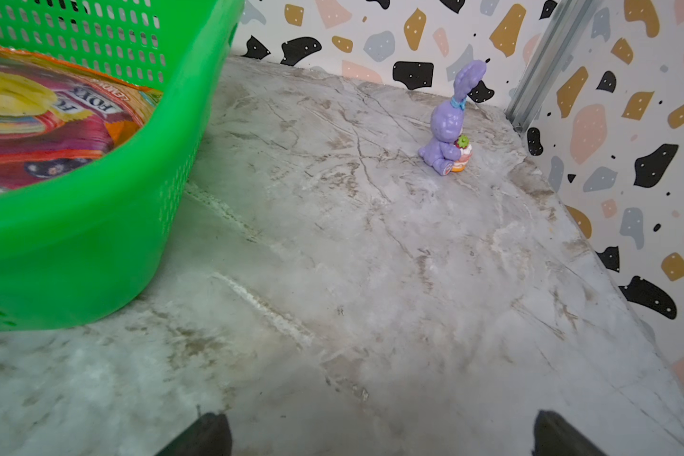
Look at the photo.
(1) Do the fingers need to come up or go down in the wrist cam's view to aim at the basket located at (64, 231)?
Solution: up
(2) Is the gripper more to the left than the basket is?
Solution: no
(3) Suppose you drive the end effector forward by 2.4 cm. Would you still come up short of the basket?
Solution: no
